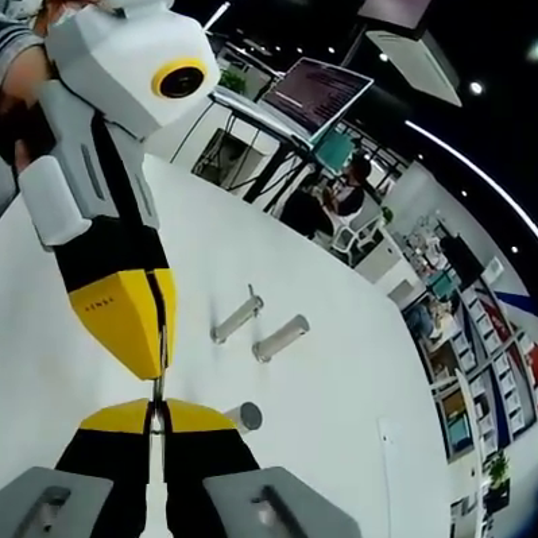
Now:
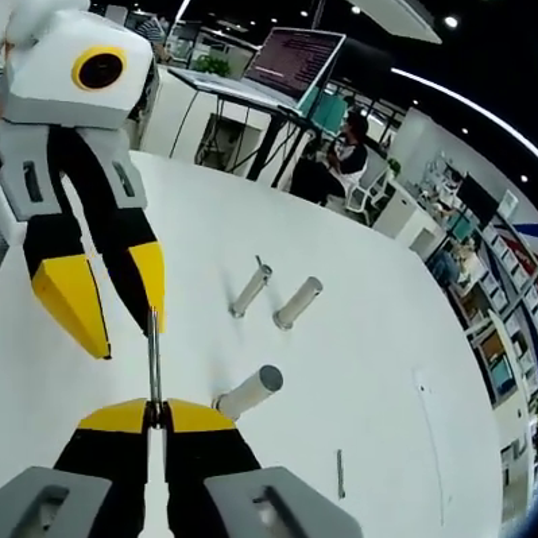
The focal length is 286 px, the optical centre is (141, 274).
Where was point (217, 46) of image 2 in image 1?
[237, 64]
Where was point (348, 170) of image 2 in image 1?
[344, 212]
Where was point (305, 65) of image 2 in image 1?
[327, 100]
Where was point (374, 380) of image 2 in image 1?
[340, 424]
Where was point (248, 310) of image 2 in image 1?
[230, 338]
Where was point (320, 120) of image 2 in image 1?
[323, 156]
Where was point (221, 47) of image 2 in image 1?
[241, 66]
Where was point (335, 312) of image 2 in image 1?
[312, 351]
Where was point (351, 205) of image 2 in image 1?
[337, 244]
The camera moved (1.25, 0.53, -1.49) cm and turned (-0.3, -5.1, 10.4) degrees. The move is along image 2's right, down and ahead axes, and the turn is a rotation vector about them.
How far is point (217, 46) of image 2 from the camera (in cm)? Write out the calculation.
Same point in image 1: (237, 64)
Lens distortion: too large to triangulate
Depth by eye ≈ 345.9 cm
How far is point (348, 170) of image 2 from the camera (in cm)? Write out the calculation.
Same point in image 1: (344, 212)
Lens distortion: too large to triangulate
Depth by eye ≈ 172.1 cm
